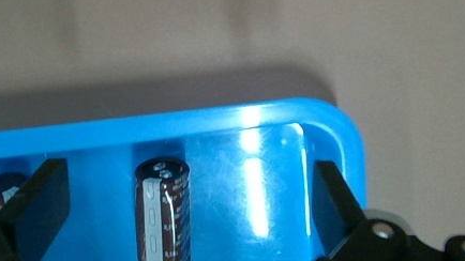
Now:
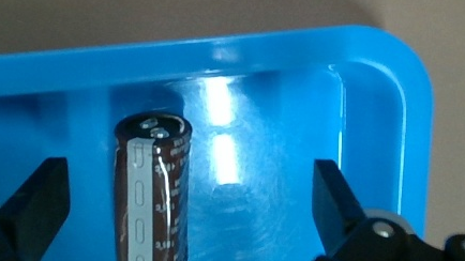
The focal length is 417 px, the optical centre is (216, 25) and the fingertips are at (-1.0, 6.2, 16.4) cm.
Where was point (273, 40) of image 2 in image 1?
[245, 108]
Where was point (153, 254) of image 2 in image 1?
[163, 260]
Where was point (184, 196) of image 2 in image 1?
[185, 219]
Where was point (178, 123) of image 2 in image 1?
[179, 166]
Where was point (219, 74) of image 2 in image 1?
[207, 133]
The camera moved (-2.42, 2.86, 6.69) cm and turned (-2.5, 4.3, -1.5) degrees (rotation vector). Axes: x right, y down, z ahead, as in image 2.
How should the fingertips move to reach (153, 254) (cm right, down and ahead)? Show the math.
Same point in image 1: (163, 260)
Lens distortion: small
Without the rotation = (163, 260) rotated by (2.5, -4.3, 1.5) degrees = (127, 238)
Disparity in x = 127 - 153 = -26 px
Pixels from centre = 127 - 216 = -89 px
Depth = (focal length * move right - pixels from centre * move ahead) / disparity = (417 * (-2.42) - (-89) * 6.69) / (-26) = (-1009.14 - (-595.41)) / (-26) = -413.73 / (-26) = 15.9 cm
Right of the camera = (x - centre x) * depth / focal length = (153 - 216) * 15.9 / 417 = -2.4 cm
Down from the camera = (y - centre y) * depth / focal length = (254 - 25) * 15.9 / 417 = 8.7 cm
From the fingertips = (right, down, depth) - fingertips = (-2.4, 8.7, 15.9) - (-1.0, 6.2, 16.4) = (-1.4, 2.5, -0.5) cm
Between the fingers? no
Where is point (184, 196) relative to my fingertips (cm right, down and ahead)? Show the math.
Same point in image 1: (185, 219)
Lens distortion: small
Without the rotation = (185, 219) rotated by (2.5, -4.3, 1.5) degrees = (149, 198)
Disparity in x = 149 - 184 = -35 px
Pixels from centre = 149 - 216 = -67 px
Depth = (focal length * move right - pixels from centre * move ahead) / disparity = (417 * (-2.42) - (-67) * 6.69) / (-35) = (-1009.14 - (-448.23)) / (-35) = -560.91 / (-35) = 16.0 cm
Right of the camera = (x - centre x) * depth / focal length = (184 - 216) * 16.0 / 417 = -1.2 cm
Down from the camera = (y - centre y) * depth / focal length = (196 - 25) * 16.0 / 417 = 6.6 cm
From the fingertips = (right, down, depth) - fingertips = (-1.2, 6.6, 16.0) - (-1.0, 6.2, 16.4) = (-0.2, 0.4, -0.4) cm
Between the fingers? yes
